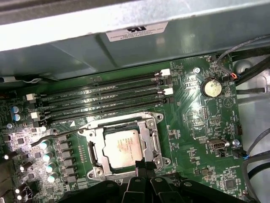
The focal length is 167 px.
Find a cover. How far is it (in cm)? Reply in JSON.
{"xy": [148, 146], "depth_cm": 19.4}
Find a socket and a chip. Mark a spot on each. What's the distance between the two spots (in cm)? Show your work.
Socket: at (120, 126), depth ≈ 19.6 cm
Chip: at (121, 148), depth ≈ 19.3 cm
Offset across the image ≈ 2.5 cm
Depth offset = 19.6 − 19.3 = 0.3 cm
Total distance = √(offset across the image² + depth offset²) = √(2.5² + 0.3²) = 2.5 cm
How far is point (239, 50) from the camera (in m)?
0.21
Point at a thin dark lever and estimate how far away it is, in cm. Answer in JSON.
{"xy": [59, 136], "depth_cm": 17.8}
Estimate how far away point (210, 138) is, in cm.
20.2
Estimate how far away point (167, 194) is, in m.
0.09
